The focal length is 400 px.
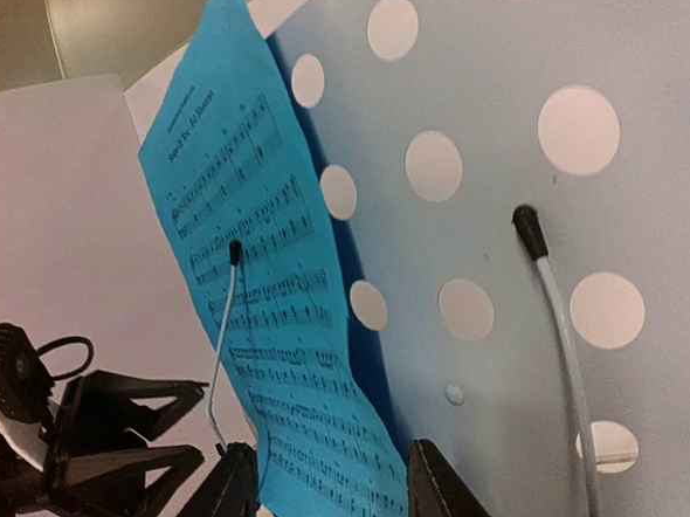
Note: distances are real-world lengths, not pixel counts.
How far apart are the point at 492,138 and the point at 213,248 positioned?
7.56 inches

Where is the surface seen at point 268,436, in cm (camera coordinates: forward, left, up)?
(26.6, 5.4, -12.8)

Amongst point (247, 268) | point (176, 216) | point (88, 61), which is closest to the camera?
point (247, 268)

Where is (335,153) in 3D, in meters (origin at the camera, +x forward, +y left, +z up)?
(0.136, 0.003, 0.036)

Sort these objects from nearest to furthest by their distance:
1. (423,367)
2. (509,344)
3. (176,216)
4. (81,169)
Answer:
(509,344), (423,367), (176,216), (81,169)

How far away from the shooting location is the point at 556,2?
2.69 inches

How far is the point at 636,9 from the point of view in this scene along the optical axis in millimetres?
57

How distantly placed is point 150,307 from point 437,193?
752 millimetres

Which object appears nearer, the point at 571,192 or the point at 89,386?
the point at 571,192

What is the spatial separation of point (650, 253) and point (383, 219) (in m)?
0.081

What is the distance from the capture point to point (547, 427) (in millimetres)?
104

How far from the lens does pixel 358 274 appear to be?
0.146 metres

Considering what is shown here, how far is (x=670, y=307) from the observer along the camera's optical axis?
7.0 centimetres

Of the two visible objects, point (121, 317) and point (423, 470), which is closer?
point (423, 470)

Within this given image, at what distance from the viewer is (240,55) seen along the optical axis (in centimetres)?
15.2

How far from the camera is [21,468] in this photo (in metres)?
0.186

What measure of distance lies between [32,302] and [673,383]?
74.3 cm

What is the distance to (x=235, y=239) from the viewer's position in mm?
213

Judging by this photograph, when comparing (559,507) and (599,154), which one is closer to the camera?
(599,154)

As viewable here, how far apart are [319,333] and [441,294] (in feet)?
0.248

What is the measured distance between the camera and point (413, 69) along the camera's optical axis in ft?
0.335

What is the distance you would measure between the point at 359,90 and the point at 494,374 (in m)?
0.097

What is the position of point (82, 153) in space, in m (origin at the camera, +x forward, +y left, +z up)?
(0.630, 0.495, 0.198)
